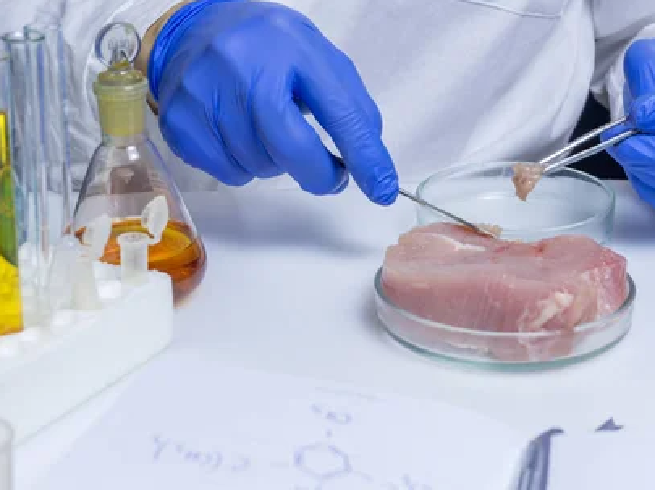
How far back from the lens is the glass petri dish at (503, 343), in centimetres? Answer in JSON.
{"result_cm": 67.5}
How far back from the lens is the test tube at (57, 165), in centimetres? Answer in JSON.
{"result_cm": 66.6}
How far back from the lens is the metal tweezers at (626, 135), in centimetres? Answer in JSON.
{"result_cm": 80.1}
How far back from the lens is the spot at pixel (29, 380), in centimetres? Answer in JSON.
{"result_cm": 62.5}
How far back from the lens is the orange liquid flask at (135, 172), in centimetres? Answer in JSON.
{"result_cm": 71.6}
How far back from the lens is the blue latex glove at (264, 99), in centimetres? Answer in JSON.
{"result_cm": 75.8}
